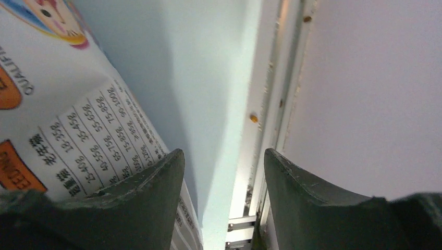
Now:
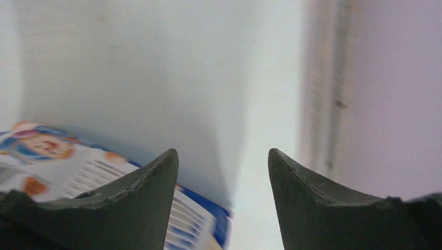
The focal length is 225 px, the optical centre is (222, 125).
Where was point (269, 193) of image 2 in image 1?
[201, 136]
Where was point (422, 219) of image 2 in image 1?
on the gripper
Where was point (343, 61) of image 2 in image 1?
out of view
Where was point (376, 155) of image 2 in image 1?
[349, 79]
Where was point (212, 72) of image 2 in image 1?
out of view
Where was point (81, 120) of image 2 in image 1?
out of view
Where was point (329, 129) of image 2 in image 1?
[287, 46]
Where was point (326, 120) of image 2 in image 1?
[286, 29]
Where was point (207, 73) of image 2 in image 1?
out of view
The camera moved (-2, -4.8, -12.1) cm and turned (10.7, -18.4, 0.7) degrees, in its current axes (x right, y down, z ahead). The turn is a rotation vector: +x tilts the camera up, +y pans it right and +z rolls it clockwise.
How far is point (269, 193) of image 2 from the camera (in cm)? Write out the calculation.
In image 1: (201, 136)
Lens distortion: small
Corrected for the turn = (201, 136) rotated by (-10.7, 18.4, -0.7) degrees = (275, 180)
Parallax in y = 180 - 193 = -13 px
Pixels from centre = 180 - 125 = 55 px
Depth = (focal length · move down - pixels from centre · move ahead) / parallax = (225 · (-4.8) - 55 · (-12.1)) / (-13) = (-1080 - (-665.5)) / (-13) = -414.5 / (-13) = 31.9 cm
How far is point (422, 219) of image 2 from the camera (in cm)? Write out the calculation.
In image 1: it moves with the camera, so can't triangulate
Estimated depth ≈ 3.7 cm
